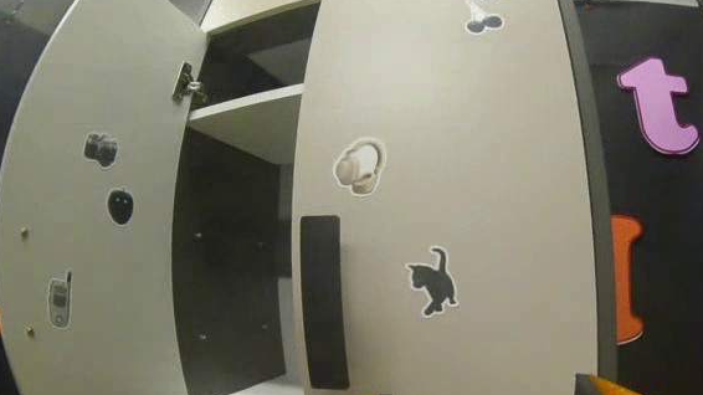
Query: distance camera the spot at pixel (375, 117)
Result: 14.6 inches
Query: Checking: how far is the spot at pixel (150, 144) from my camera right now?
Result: 18.1 inches
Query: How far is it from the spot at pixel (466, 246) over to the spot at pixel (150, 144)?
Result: 15.9 inches
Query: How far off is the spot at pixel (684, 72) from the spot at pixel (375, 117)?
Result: 32.3 inches
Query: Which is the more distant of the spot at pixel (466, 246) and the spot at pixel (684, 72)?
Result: The spot at pixel (684, 72)
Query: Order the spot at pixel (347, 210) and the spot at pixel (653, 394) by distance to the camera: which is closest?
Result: The spot at pixel (347, 210)
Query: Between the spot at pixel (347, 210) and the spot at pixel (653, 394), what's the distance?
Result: 30.5 inches
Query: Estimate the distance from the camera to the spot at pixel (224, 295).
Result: 23.6 inches
